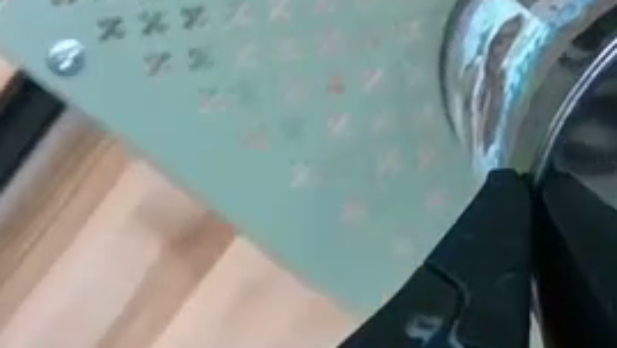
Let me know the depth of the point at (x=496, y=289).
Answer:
0.07 metres
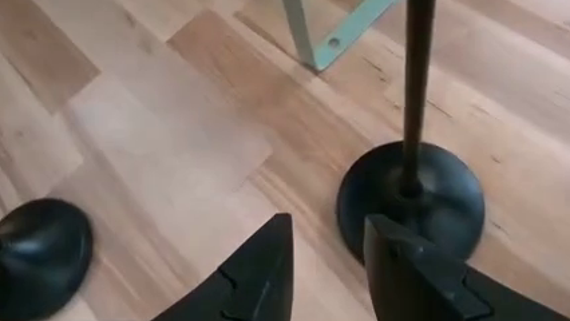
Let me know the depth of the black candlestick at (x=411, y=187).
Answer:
0.18 metres
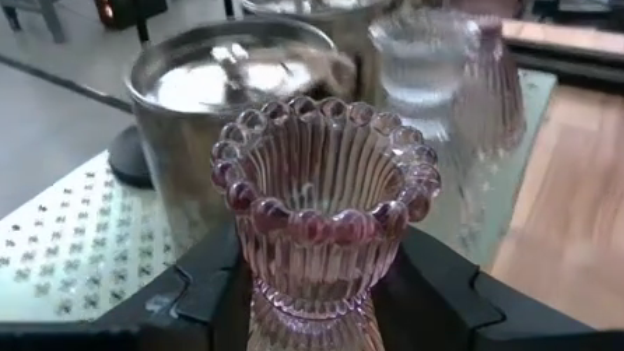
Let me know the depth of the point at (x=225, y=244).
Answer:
0.08 metres
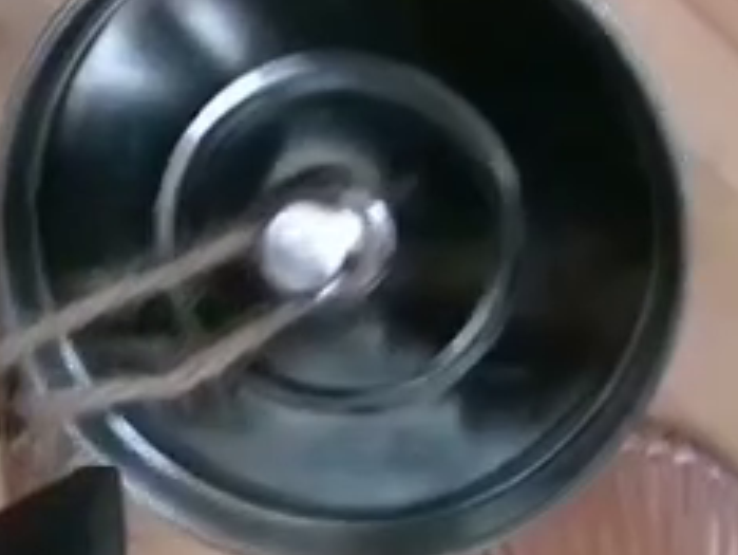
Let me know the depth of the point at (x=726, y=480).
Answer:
0.21 metres
